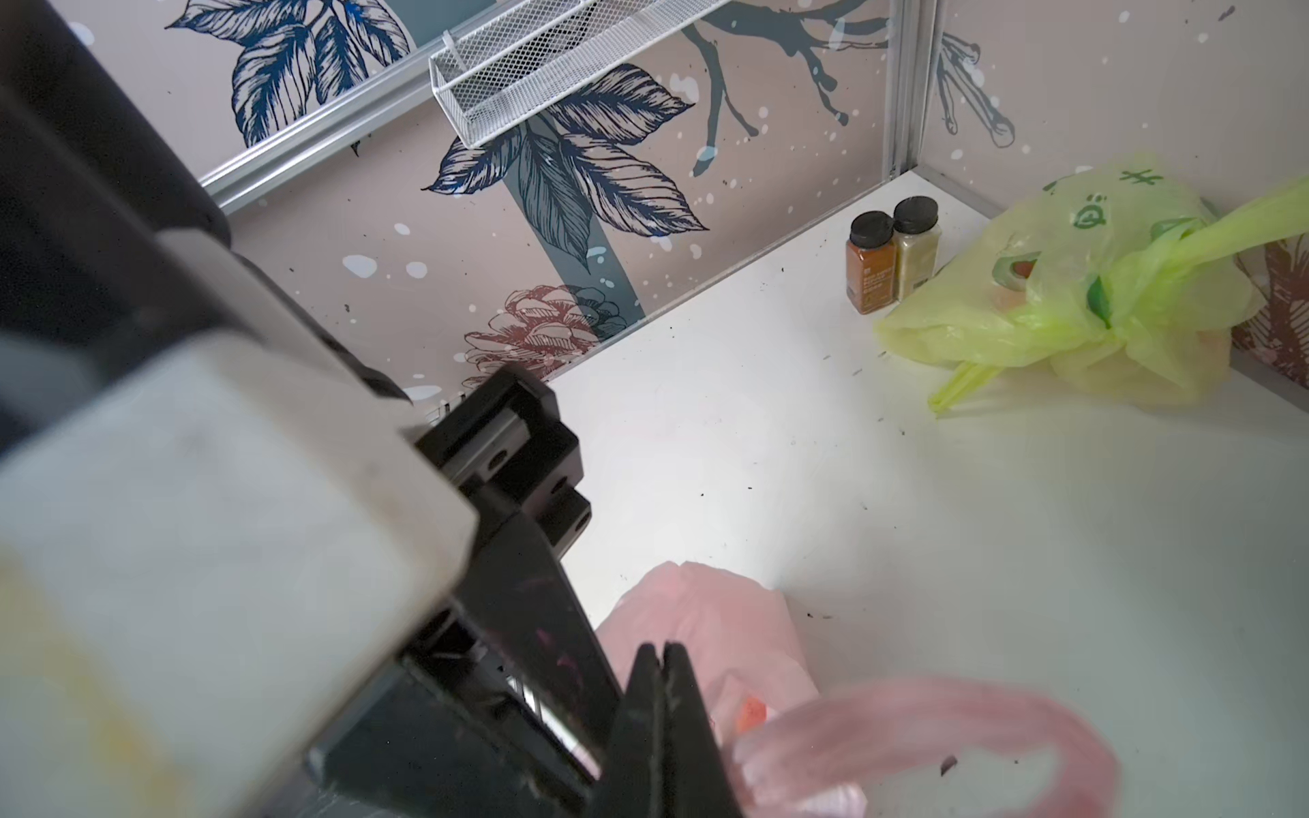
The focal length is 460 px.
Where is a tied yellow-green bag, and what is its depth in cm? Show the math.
Position in the image: (1102, 282)
Endpoints: (1090, 171), (1099, 393)
Size in the image = sqrt((1099 - 1090)^2 + (393 - 171)^2) = 222 px
True size: about 15.7 cm
Depth = focal length * true size / size in the image = 460 * 15.7 / 222 = 32.5 cm
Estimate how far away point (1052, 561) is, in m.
0.382
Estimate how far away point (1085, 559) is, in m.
0.374
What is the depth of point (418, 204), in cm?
54.3
